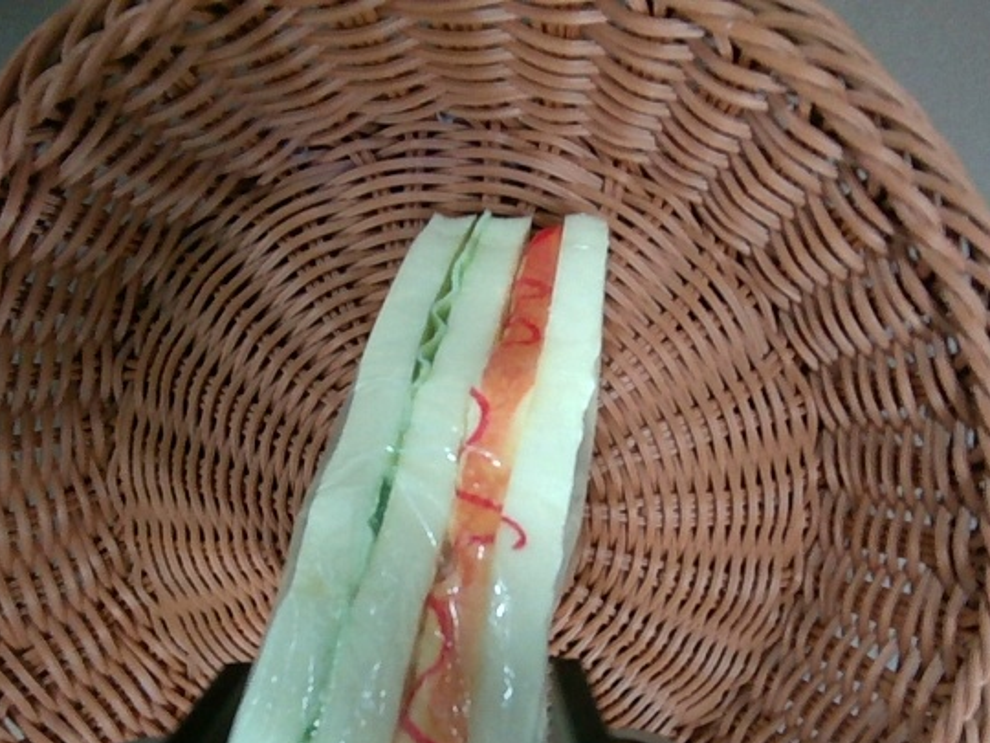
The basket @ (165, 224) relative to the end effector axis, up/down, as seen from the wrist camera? Up 10.8 cm.
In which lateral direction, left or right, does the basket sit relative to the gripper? Left.
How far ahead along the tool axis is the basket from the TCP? 5.2 cm.
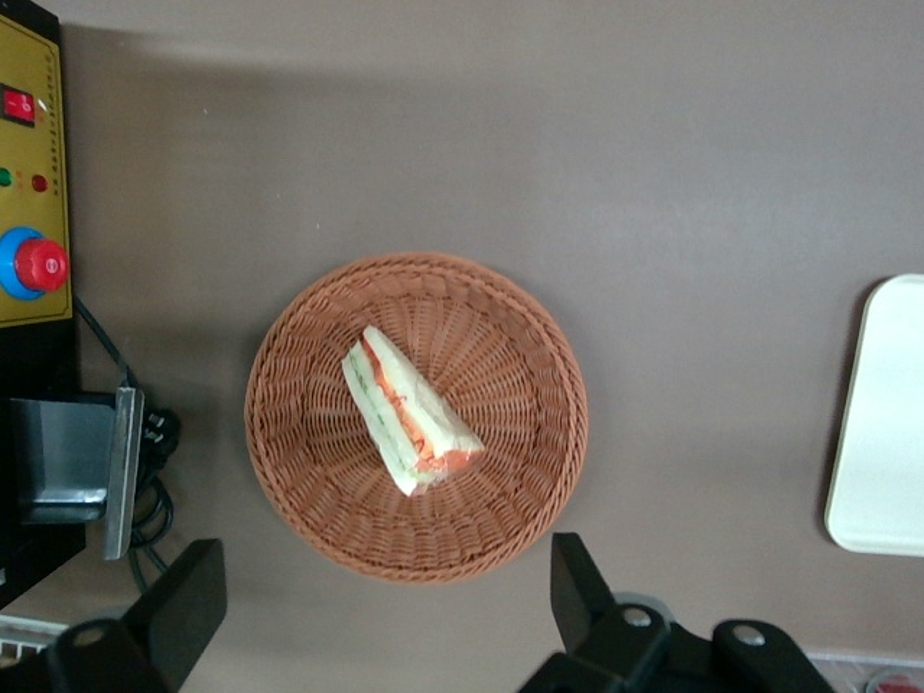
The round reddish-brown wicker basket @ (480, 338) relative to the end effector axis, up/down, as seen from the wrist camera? Up 0.8 cm.
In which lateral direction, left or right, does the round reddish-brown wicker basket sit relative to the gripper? Right.
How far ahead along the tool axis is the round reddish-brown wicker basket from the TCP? 35.0 cm.
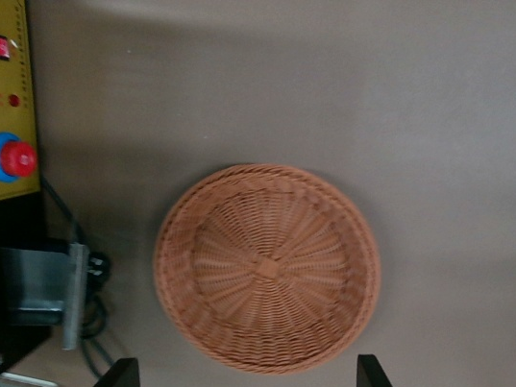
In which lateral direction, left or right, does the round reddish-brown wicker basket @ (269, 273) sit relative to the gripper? Left.
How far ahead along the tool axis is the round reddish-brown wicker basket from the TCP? 36.1 cm.
